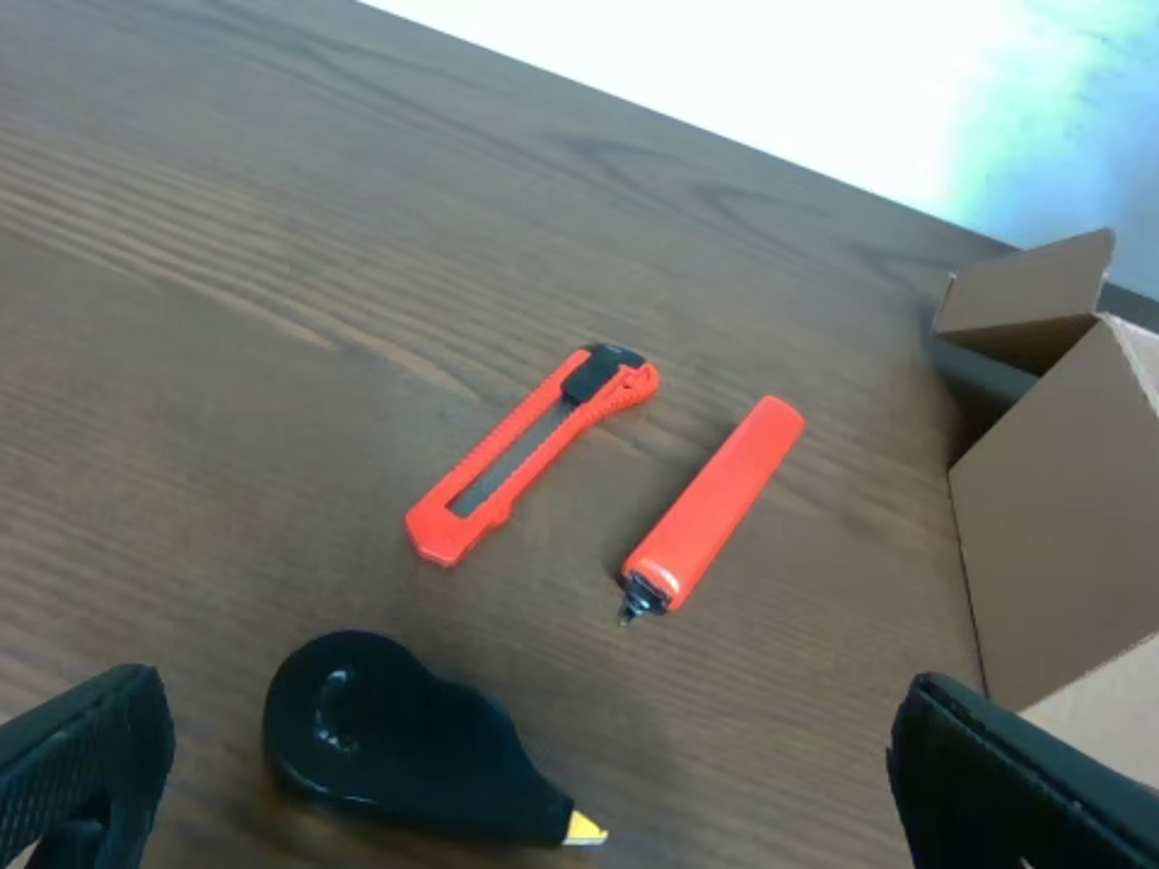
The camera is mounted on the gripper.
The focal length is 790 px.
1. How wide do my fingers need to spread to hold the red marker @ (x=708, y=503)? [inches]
My estimate is 0.8 inches.
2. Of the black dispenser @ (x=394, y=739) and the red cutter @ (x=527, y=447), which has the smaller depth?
The black dispenser.
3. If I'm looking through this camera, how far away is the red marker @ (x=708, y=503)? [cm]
Somewhere near 26.9 centimeters.
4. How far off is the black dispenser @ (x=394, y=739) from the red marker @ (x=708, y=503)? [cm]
I get 12.9 centimeters.
